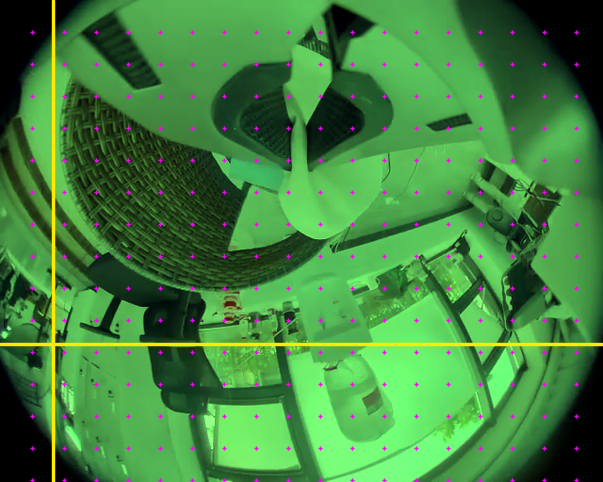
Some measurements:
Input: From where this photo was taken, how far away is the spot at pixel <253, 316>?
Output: 109.1 cm
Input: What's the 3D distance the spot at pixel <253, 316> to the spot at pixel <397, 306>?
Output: 135.2 cm
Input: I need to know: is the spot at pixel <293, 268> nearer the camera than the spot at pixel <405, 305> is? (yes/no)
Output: Yes
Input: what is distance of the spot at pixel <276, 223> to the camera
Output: 99.2 cm
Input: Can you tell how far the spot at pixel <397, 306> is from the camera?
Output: 116.0 cm
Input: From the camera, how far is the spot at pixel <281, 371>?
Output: 85.3 cm
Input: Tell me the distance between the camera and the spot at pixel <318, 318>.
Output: 66.2 cm
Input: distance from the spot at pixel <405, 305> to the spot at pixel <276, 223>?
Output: 145.4 cm
